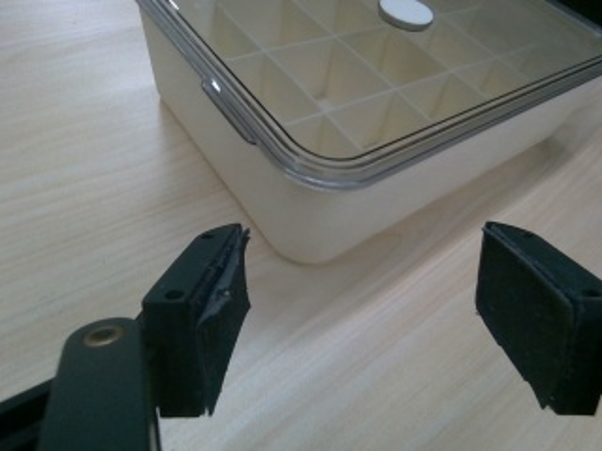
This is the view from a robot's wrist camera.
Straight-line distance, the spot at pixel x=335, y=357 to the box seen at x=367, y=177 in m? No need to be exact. Approx. 0.09 metres
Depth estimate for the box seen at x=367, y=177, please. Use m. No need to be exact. Approx. 0.16 metres
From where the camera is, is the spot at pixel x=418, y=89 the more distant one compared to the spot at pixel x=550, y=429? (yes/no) Yes
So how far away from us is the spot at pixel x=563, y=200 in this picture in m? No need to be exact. Approx. 0.29 metres
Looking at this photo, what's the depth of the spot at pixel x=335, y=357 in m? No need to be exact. Approx. 0.20 metres
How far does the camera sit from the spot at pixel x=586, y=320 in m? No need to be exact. Approx. 0.06 metres
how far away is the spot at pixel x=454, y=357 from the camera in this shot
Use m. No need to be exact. Approx. 0.21 metres
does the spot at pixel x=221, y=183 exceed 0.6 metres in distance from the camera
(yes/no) No
